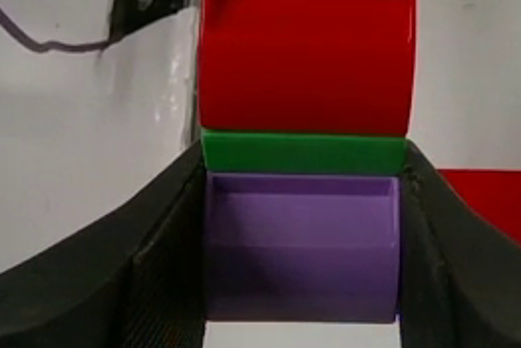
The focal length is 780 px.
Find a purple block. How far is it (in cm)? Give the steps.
Position in the image: (297, 245)
Edges: (300, 319), (303, 175)
Apparent size = √((303 − 300)² + (319 − 175)²) = 144 px
True size ≈ 2.3 cm
Depth = focal length × true size ÷ apparent size = 780 × 2.3 ÷ 144 = 12.5 cm
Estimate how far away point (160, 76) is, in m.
0.593
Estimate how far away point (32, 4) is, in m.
0.804
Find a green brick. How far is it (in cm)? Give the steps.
Position in the image: (241, 152)
Edges: (203, 150), (404, 158)
Apparent size = √((404 − 203)² + (158 − 150)²) = 201 px
True size ≈ 3.2 cm
Depth = focal length × true size ÷ apparent size = 780 × 3.2 ÷ 201 = 12.4 cm
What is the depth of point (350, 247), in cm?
12.2
